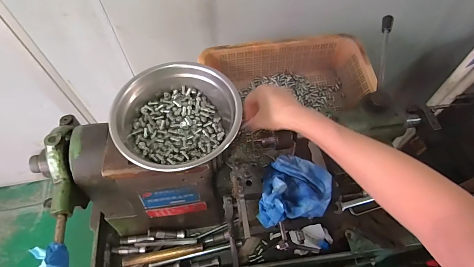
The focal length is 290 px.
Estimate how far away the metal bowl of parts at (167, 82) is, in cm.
40.0
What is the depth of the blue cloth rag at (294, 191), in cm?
43.6
